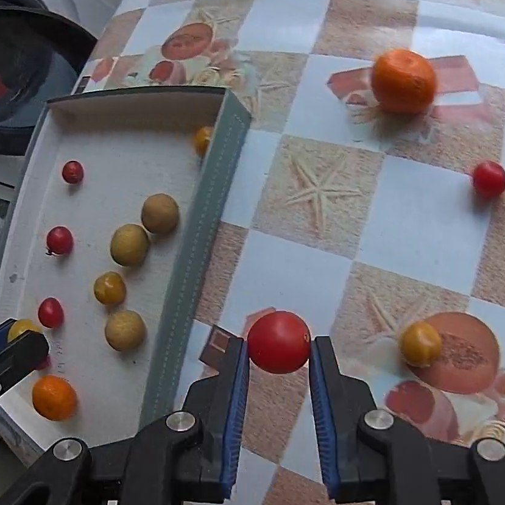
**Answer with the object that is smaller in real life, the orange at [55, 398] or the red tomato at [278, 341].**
red tomato

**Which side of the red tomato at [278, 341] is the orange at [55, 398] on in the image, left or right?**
left

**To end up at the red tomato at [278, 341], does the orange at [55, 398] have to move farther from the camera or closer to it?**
closer

